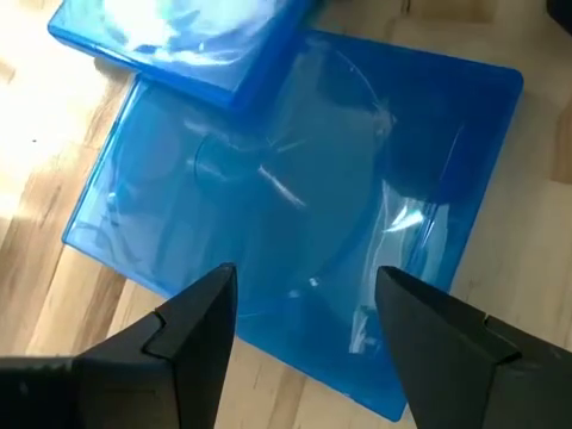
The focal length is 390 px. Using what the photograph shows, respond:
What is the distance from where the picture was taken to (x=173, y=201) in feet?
0.595

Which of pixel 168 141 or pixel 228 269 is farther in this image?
pixel 168 141

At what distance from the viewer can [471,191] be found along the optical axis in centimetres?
15.0

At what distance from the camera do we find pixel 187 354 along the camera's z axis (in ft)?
0.202

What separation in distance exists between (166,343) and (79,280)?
156 mm

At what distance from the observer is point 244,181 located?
17.5cm

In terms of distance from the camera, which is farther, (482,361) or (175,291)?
(175,291)

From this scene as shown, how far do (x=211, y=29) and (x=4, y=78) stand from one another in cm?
16.0

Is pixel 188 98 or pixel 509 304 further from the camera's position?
pixel 188 98

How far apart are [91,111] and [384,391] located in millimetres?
206

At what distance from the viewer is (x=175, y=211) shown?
0.590ft

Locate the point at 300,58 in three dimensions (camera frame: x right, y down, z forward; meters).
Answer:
(0.007, -0.074, 0.184)

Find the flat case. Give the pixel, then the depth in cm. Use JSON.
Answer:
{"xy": [288, 204], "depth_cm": 16.7}

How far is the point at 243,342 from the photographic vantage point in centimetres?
16.3

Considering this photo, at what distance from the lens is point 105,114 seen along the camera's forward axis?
21.3 centimetres

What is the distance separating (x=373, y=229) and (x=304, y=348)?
55 millimetres

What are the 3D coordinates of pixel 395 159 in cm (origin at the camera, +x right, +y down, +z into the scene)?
(4.5, -2.3, 16.0)

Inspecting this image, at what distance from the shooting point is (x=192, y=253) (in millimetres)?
173
